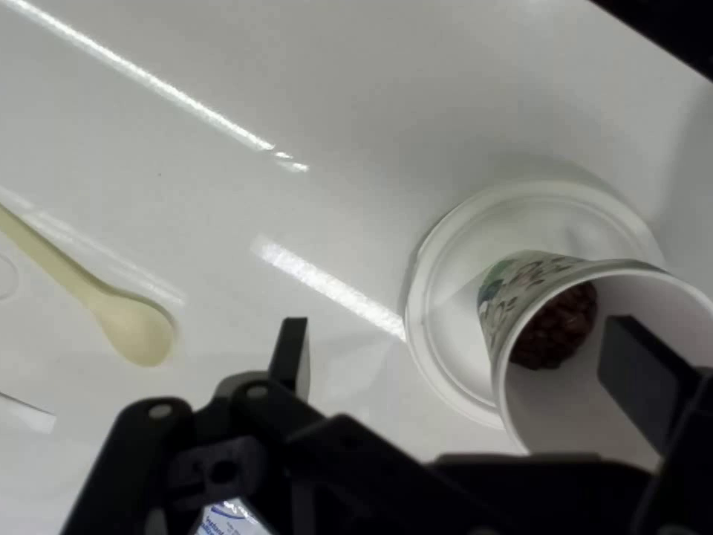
Query: Is the spot at pixel (471, 373) in excess of 47 cm from the lens?
Result: no
Query: Is the spot at pixel (20, 314) in excess of 16 cm from the lens?
Result: yes
Query: Is the spot at pixel (564, 225) in excess of 17 cm from the lens?
Result: yes
Query: Is the spot at pixel (109, 299) in excess of 64 cm from the lens?
Result: no
